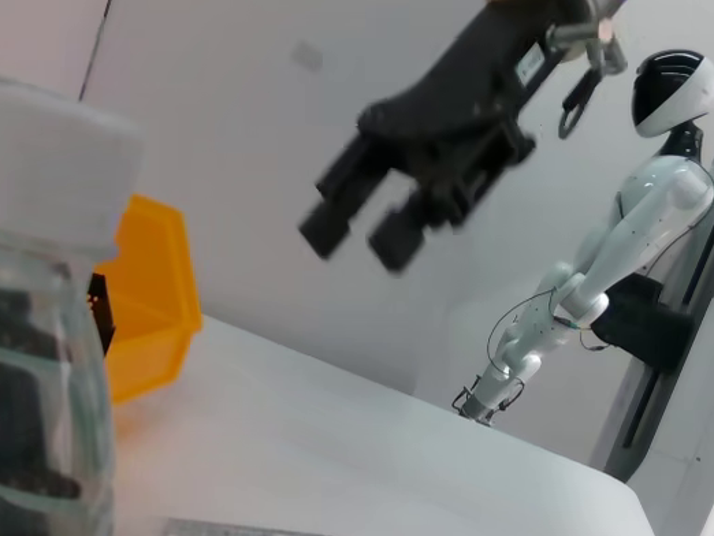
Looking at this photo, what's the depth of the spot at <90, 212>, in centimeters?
11.0 cm.
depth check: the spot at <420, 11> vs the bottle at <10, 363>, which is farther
The spot at <420, 11>.
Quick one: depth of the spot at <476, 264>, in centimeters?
253.3 cm.
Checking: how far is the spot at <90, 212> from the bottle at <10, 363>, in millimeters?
23 mm.
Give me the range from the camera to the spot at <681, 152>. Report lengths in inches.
76.2 in.
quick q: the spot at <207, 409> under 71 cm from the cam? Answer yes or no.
Yes.
